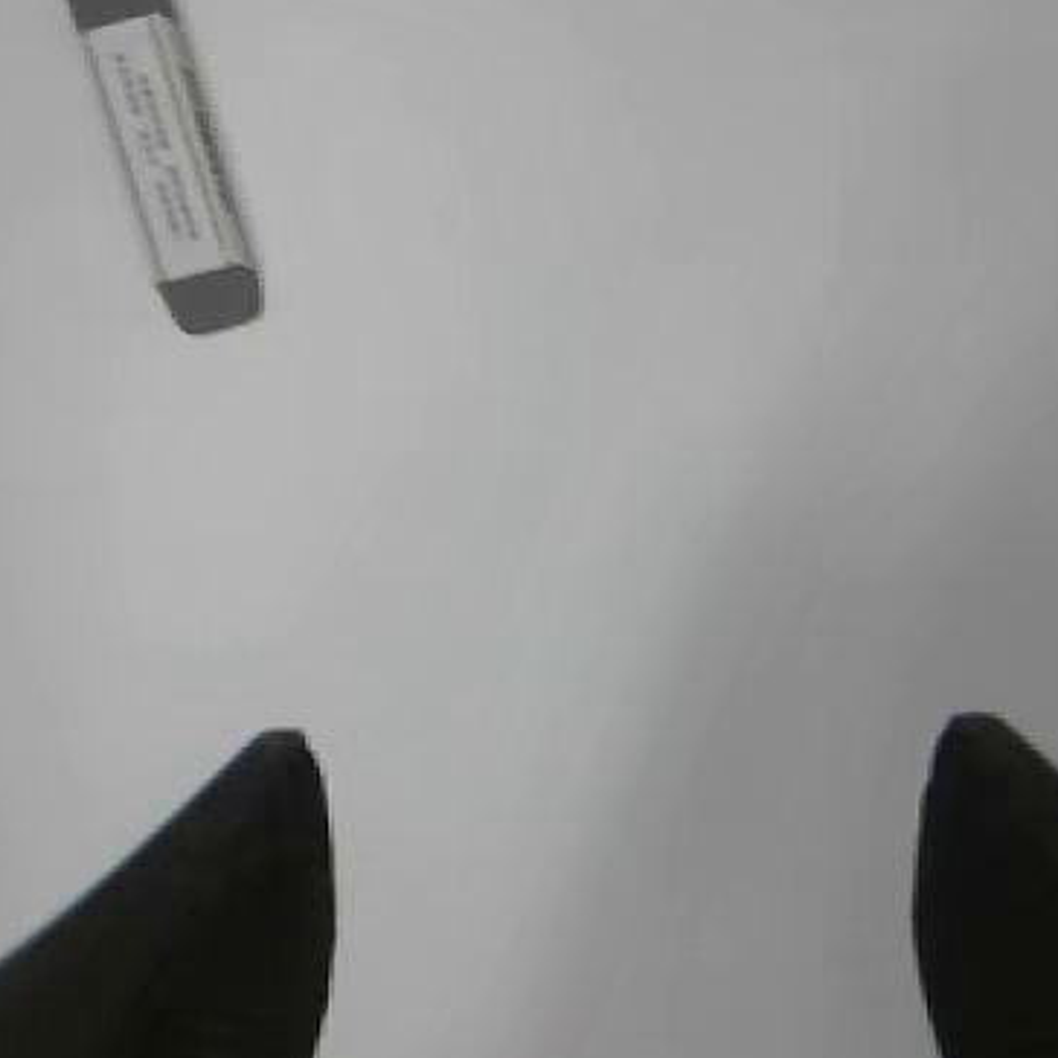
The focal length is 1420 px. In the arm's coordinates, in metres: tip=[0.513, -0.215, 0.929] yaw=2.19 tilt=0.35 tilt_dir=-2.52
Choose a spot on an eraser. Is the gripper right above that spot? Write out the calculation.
Eraser: at (207, 277)
Spot straight below the gripper: (615, 617)
Gap right in the picture ≈ -0.071 m
Gap up in the picture ≈ 0.062 m
Picture right, in the arm's axes = (cos(yaw), sin(yaw)) = (cos(2.19), sin(2.19)) = (-0.580, 0.814)
Picture up, in the arm's axes = (-sin(yaw), cos(yaw)) = (-0.814, -0.580)
Move = gap right × picture right + gap up × picture up = -0.071 × (-0.580, 0.814) + 0.062 × (-0.814, -0.580) = (-0.009, -0.094) m
New position = tip + move = (0.513, -0.215) + (-0.009, -0.094) = (0.504, -0.309) m
Distance to move = √((-0.009)² + (-0.094)²) = 0.094 m
Lined up (within 0.02 m)? 0.094 ≥ 0.02, so no
